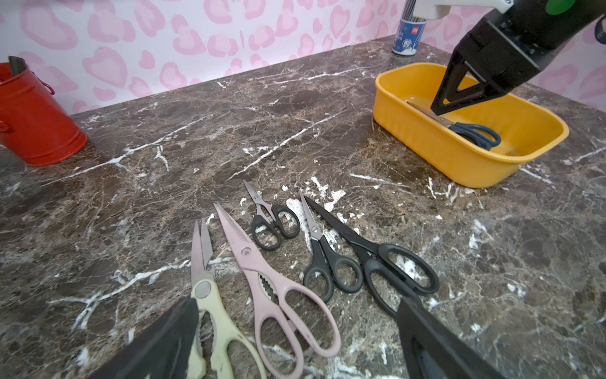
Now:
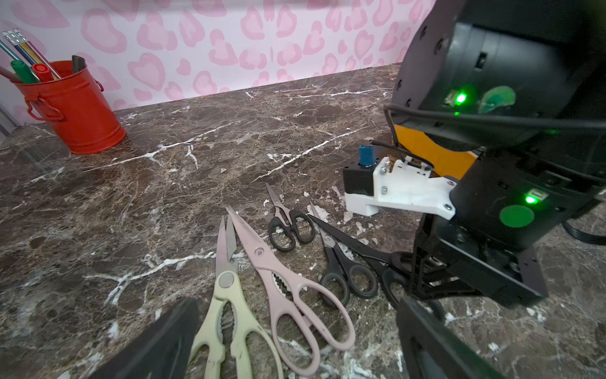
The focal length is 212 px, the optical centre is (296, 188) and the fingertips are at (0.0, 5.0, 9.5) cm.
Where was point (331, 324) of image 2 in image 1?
[314, 323]
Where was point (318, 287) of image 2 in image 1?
[298, 287]
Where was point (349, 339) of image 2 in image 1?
[335, 342]
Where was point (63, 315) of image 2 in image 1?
[26, 347]
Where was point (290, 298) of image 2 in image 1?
[276, 300]
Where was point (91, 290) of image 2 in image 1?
[56, 316]
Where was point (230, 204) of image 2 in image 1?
[205, 206]
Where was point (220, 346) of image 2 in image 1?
[199, 361]
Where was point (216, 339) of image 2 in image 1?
[196, 353]
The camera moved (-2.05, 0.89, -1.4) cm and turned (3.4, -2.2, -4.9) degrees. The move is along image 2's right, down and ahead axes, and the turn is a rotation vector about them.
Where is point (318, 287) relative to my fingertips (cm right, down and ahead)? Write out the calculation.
In image 1: (298, 287)
Lens distortion: small
Corrected for the turn = (298, 287) rotated by (-3.4, 2.2, 4.9) degrees = (297, 303)
Parallax in x = 297 - 318 = -21 px
Pixels from centre = 297 - 296 = 1 px
Depth = (focal length · move right - pixels from centre · move ahead) / parallax = (212 · (-2.05) - 1 · (-1.4)) / (-21) = (-434.6 - (-1.4)) / (-21) = -433.2 / (-21) = 20.6 cm
Right of the camera ≈ 2.1 cm
Down from the camera ≈ 9.0 cm
Offset = (right, down, depth) - fingertips = (2.1, 9.0, 20.6) - (0.0, 5.0, 9.5) = (2.1, 4.0, 11.1) cm
Between the fingers? no
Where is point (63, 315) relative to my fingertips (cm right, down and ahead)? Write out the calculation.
In image 1: (26, 347)
Lens distortion: small
Corrected for the turn = (26, 347) rotated by (-3.4, 2.2, 4.9) degrees = (23, 335)
Parallax in x = 23 - 63 = -40 px
Pixels from centre = 23 - 296 = -273 px
Depth = (focal length · move right - pixels from centre · move ahead) / parallax = (212 · (-2.05) - (-273) · (-1.4)) / (-40) = (-434.6 - 382.2) / (-40) = -816.8 / (-40) = 20.4 cm
Right of the camera ≈ -22.5 cm
Down from the camera ≈ 11.5 cm
Offset = (right, down, depth) - fingertips = (-22.5, 11.5, 20.4) - (0.0, 5.0, 9.5) = (-22.5, 6.5, 10.9) cm
Between the fingers? no
